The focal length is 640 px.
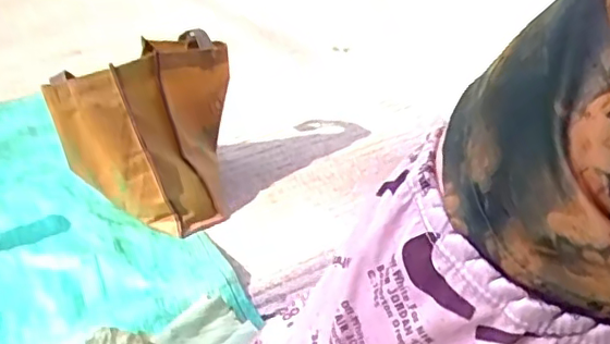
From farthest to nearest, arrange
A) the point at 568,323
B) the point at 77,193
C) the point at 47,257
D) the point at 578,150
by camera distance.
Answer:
1. the point at 77,193
2. the point at 47,257
3. the point at 568,323
4. the point at 578,150

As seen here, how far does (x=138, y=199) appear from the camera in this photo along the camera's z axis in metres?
1.01

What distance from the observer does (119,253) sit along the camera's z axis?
1012 mm

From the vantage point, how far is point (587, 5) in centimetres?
18.6

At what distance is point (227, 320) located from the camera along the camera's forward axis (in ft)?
2.77

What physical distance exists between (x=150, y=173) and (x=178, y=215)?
7.9cm

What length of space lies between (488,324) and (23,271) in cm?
91.7

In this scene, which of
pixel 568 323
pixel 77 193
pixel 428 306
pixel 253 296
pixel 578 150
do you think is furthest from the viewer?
pixel 77 193

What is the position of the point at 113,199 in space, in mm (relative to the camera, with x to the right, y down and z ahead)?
(-314, 46, 1057)

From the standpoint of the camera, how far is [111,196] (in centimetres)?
104.7

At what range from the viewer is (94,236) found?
1074mm

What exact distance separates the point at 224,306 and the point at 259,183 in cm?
34.5

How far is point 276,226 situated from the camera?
1023 millimetres

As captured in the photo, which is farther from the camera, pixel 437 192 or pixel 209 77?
pixel 209 77

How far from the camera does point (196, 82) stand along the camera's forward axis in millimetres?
1061

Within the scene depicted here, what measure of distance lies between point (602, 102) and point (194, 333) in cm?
72.6

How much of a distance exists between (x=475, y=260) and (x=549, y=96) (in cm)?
6.1

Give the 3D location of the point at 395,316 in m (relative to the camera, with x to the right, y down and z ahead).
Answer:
(0.033, 0.053, 0.234)

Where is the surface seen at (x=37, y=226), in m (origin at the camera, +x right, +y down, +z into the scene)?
(-0.448, 0.092, 1.077)

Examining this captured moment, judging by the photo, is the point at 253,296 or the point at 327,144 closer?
the point at 253,296

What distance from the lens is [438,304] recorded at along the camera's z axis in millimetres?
222

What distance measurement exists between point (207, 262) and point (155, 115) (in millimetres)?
245

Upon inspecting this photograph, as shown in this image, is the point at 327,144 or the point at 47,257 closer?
the point at 47,257
